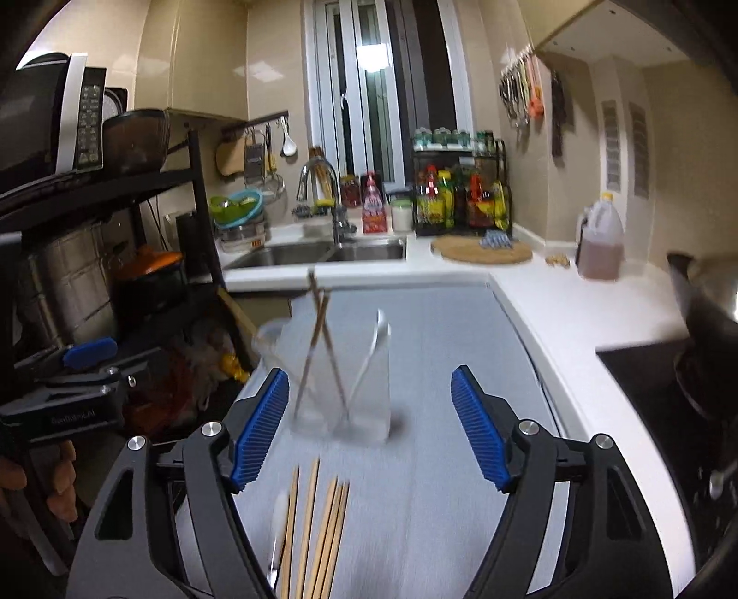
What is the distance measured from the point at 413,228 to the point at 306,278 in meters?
0.605

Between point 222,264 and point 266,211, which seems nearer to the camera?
point 222,264

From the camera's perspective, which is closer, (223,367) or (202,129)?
(223,367)

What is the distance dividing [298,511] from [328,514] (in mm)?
36

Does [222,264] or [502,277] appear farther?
[222,264]

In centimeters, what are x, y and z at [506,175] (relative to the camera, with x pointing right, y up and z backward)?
(56.3, 51.7, -98.1)

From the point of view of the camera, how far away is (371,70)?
1.047 meters

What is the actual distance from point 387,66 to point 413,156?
0.561 m

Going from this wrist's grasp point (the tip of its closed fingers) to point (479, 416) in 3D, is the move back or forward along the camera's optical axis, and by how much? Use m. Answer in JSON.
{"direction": "back", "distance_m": 0.043}

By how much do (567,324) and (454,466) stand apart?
1.154 ft

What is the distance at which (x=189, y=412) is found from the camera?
2.328ft

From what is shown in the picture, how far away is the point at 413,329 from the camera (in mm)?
579

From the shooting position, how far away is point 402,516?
0.237m

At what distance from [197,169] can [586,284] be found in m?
1.133

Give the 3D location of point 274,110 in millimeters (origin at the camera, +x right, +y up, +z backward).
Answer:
(-459, 930, -1089)

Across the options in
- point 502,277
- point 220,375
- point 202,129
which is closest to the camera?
point 502,277

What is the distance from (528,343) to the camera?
0.449m

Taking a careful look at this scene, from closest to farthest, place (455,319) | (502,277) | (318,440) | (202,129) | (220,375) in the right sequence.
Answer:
(318,440) → (455,319) → (502,277) → (220,375) → (202,129)

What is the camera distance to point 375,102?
1125 millimetres

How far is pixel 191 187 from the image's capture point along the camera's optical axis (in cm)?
105.4

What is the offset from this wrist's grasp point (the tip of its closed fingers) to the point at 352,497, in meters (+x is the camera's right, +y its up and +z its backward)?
(-0.020, -0.186, -0.136)

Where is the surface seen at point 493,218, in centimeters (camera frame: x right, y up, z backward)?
(50.6, 33.9, -103.4)

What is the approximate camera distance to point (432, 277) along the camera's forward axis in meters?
0.751

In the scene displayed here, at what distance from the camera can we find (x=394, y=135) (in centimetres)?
117.7

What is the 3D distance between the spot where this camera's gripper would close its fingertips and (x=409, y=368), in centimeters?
35.5

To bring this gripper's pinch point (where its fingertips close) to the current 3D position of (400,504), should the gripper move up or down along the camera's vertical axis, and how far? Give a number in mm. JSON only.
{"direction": "down", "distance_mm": 187}

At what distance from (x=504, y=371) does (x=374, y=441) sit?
0.246 metres
